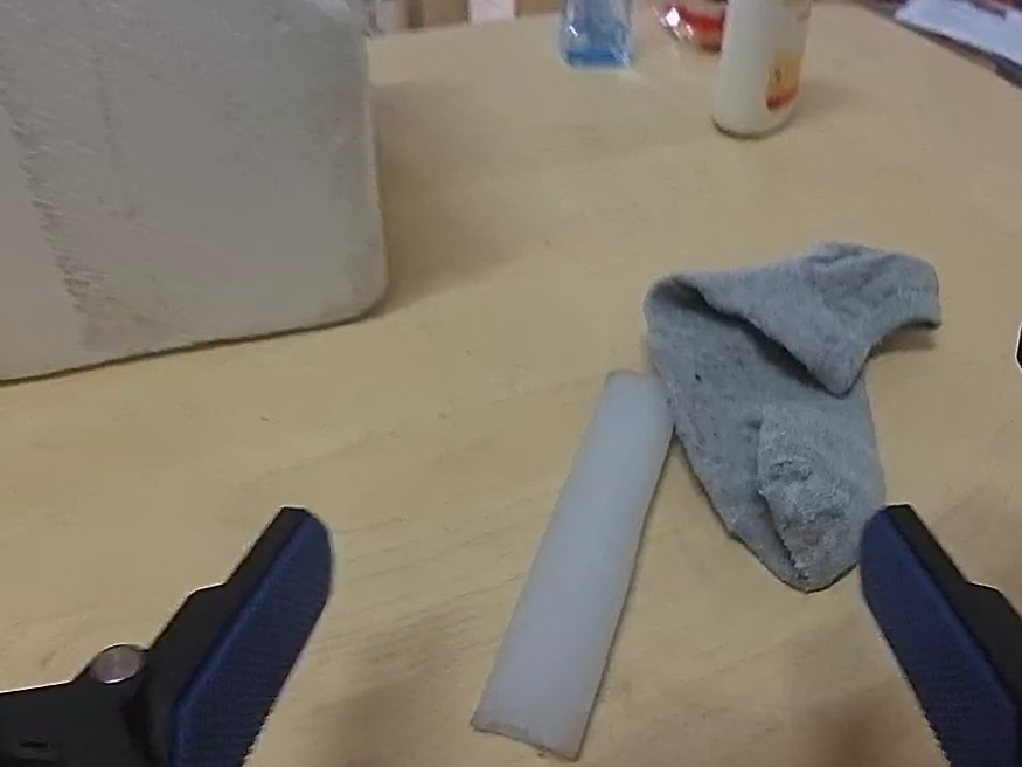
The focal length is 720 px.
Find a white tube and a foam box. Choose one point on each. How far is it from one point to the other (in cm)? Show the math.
White tube: pixel (577, 551), depth ≈ 16.0 cm
Foam box: pixel (97, 105), depth ≈ 15.1 cm
Offset across the image ≈ 16.8 cm
Depth offset = 16.0 - 15.1 = 0.9 cm
Total distance = √(offset across the image² + depth offset²) = √(16.8² + 0.9²) = 16.8 cm
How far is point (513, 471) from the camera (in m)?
0.187
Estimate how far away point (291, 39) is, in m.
0.163
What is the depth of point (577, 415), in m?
0.204
